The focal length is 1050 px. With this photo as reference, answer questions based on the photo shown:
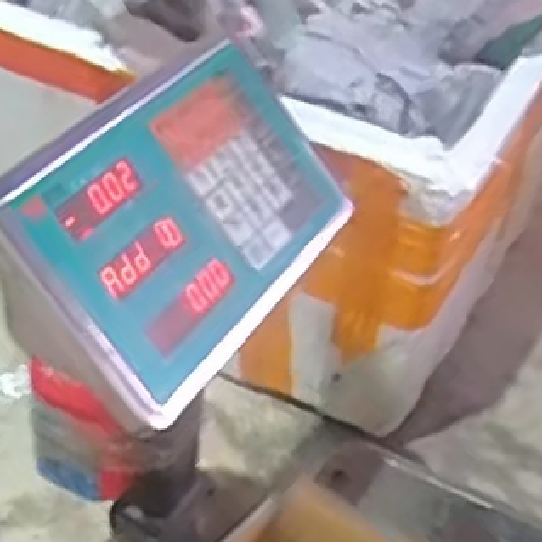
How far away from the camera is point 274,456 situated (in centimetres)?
94.4

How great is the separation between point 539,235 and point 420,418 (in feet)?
1.030

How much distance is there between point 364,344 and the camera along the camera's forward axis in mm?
889

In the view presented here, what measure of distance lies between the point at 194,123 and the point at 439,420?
0.559 m

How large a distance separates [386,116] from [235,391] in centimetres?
29.8

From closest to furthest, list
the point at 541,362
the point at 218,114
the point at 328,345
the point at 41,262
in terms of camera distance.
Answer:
the point at 41,262 < the point at 218,114 < the point at 328,345 < the point at 541,362

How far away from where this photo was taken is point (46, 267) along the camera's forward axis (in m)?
0.507

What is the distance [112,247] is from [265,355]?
17.37 inches

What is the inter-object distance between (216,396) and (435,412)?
0.234 metres

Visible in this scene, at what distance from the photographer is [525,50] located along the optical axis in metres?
0.953

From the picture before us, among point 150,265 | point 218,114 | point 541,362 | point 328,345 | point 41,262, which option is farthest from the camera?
point 541,362

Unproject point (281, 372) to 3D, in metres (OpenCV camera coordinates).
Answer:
(0.009, 0.095, 0.975)

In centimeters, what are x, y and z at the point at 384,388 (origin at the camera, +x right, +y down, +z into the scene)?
(10.1, 10.4, 93.0)

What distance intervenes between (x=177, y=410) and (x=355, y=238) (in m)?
0.346

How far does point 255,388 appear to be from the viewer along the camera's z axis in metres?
1.008

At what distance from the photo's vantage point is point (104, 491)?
0.724 m

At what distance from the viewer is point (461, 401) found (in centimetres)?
106.0

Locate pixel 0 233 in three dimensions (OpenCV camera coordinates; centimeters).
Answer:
(-12.8, -1.8, 49.6)

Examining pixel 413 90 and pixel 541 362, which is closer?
pixel 413 90

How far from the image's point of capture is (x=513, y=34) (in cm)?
94.0

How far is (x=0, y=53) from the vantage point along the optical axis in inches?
35.56

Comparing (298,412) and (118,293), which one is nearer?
(118,293)

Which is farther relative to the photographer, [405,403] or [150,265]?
[405,403]
